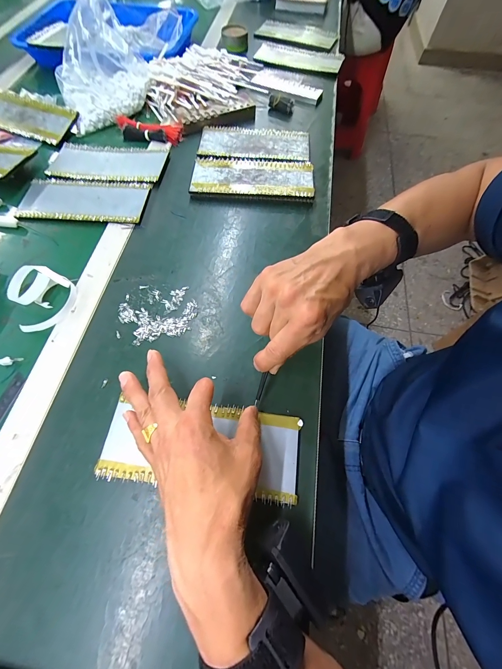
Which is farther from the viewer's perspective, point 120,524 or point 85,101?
point 85,101

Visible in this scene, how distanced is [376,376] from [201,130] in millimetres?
557

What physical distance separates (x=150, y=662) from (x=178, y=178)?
23.17 inches

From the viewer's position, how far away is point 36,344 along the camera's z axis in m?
0.33

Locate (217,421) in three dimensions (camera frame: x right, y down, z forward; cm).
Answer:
(-3.6, 9.4, 29.2)

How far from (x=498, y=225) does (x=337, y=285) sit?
180 mm

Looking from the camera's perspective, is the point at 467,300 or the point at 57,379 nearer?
the point at 57,379

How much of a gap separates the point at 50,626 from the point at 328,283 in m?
0.37

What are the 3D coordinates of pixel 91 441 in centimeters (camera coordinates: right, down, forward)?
(-17.2, 11.5, 29.0)

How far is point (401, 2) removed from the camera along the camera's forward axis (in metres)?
1.09

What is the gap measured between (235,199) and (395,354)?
379mm

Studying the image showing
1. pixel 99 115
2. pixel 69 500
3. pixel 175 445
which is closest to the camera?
pixel 175 445

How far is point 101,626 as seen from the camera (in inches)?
8.97

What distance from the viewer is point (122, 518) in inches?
10.23

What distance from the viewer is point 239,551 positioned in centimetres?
18.1

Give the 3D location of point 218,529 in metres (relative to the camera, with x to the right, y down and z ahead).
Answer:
(-0.021, 0.130, 0.178)

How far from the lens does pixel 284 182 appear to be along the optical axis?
437mm

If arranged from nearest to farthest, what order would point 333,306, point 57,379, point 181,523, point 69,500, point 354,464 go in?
point 181,523
point 333,306
point 69,500
point 57,379
point 354,464

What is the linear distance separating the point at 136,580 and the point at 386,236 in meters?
0.40

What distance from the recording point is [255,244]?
401 mm

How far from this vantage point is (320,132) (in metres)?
0.52

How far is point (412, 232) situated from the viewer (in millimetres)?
281

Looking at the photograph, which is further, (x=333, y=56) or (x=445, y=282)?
(x=445, y=282)
